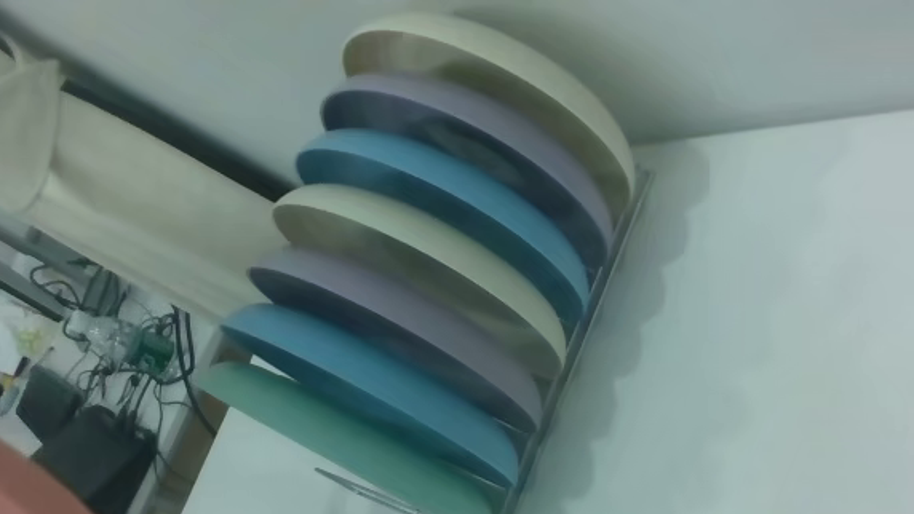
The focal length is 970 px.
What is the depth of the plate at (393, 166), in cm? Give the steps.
True size: about 16.6 cm
Opposite edges: (322, 136), (586, 289)
Apparent size = sqrt((586 - 322)^2 + (289 - 136)^2) = 305 px
Distance = focal length * true size / apparent size = 970 * 16.6 / 305 = 52.8 cm
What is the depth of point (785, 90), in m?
0.534
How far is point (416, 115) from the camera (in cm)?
50.5
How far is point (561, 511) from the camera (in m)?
0.570
